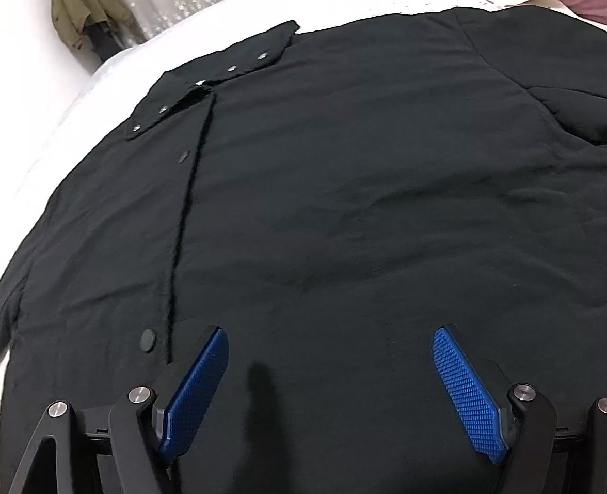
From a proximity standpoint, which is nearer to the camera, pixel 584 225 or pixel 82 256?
pixel 584 225

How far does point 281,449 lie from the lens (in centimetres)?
11.3

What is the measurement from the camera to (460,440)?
9.0 cm

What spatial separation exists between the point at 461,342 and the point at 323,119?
0.174 meters

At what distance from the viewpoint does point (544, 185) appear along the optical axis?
0.124m

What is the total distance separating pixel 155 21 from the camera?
1.709 metres

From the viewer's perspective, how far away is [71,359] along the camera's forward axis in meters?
0.192

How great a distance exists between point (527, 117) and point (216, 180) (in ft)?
0.692

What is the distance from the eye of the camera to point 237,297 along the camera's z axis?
0.161 meters

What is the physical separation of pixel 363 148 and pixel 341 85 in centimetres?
8.2

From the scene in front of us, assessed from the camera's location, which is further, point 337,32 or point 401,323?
point 337,32

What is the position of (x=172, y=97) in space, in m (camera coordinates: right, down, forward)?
(-0.171, -0.188, 0.351)

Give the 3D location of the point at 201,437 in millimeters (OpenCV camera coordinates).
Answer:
(-50, 90, 127)

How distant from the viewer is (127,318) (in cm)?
18.7

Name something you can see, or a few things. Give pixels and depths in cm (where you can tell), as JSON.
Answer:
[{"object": "large black padded jacket", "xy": [357, 202], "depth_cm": 16.2}, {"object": "olive coat", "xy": [83, 5]}]

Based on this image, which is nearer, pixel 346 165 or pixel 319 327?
pixel 319 327

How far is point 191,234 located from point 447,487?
196 mm

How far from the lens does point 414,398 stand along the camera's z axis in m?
0.105
